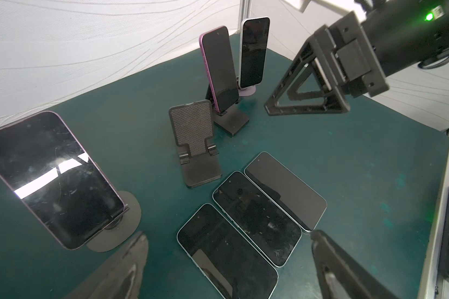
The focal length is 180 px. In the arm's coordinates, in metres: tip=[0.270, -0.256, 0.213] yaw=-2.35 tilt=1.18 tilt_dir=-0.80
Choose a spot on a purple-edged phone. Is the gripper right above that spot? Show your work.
Purple-edged phone: pixel (47, 176)
Going straight down, the gripper lands at: (217, 283)
Offset right in the image ≈ -0.197 m
Offset up in the image ≈ 0.083 m
Image right, in the arm's axes = (cos(yaw), sin(yaw)) = (cos(-2.35), sin(-2.35)) = (-0.703, -0.711)
Image up, in the arm's axes = (-sin(yaw), cos(yaw)) = (0.711, -0.703)
Move = offset right · image right + offset up · image up = -0.197 · (-0.703, -0.711) + 0.083 · (0.711, -0.703) = (0.198, 0.082) m
New position = tip + move = (0.270, -0.256) + (0.198, 0.082) = (0.468, -0.174) m
Length of the move = √(0.198² + 0.082²) = 0.214 m
Lined up (within 0.02 m)? 0.214 ≥ 0.02, so no
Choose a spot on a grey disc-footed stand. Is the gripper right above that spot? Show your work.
Grey disc-footed stand: pixel (131, 219)
Going straight down, the gripper lands at: (217, 283)
Offset right in the image ≈ -0.141 m
Offset up in the image ≈ 0.079 m
Image right, in the arm's axes = (cos(yaw), sin(yaw)) = (cos(-2.35), sin(-2.35)) = (-0.703, -0.711)
Image up, in the arm's axes = (-sin(yaw), cos(yaw)) = (0.711, -0.703)
Move = offset right · image right + offset up · image up = -0.141 · (-0.703, -0.711) + 0.079 · (0.711, -0.703) = (0.155, 0.045) m
New position = tip + move = (0.270, -0.256) + (0.155, 0.045) = (0.425, -0.211) m
Length of the move = √(0.155² + 0.045²) = 0.161 m
Lined up (within 0.02 m)? 0.161 ≥ 0.02, so no
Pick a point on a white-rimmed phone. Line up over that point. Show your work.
White-rimmed phone: pixel (253, 53)
Going straight down, the gripper lands at: (217, 283)
Offset right in the image ≈ 0.067 m
Offset up in the image ≈ 0.393 m
Image right, in the arm's axes = (cos(yaw), sin(yaw)) = (cos(-2.35), sin(-2.35)) = (-0.703, -0.711)
Image up, in the arm's axes = (-sin(yaw), cos(yaw)) = (0.711, -0.703)
Move = offset right · image right + offset up · image up = 0.067 · (-0.703, -0.711) + 0.393 · (0.711, -0.703) = (0.232, -0.324) m
New position = tip + move = (0.270, -0.256) + (0.232, -0.324) = (0.502, -0.580) m
Length of the move = √(0.232² + (-0.324)²) = 0.398 m
Already lined up (within 0.02 m)? 0.398 ≥ 0.02, so no
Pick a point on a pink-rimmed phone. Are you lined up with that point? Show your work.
Pink-rimmed phone: pixel (219, 66)
Going straight down, the gripper lands at: (217, 283)
Offset right in the image ≈ -0.009 m
Offset up in the image ≈ 0.308 m
Image right, in the arm's axes = (cos(yaw), sin(yaw)) = (cos(-2.35), sin(-2.35)) = (-0.703, -0.711)
Image up, in the arm's axes = (-sin(yaw), cos(yaw)) = (0.711, -0.703)
Move = offset right · image right + offset up · image up = -0.009 · (-0.703, -0.711) + 0.308 · (0.711, -0.703) = (0.225, -0.210) m
New position = tip + move = (0.270, -0.256) + (0.225, -0.210) = (0.495, -0.466) m
Length of the move = √(0.225² + (-0.210)²) = 0.308 m
Lined up (within 0.02 m)? 0.308 ≥ 0.02, so no
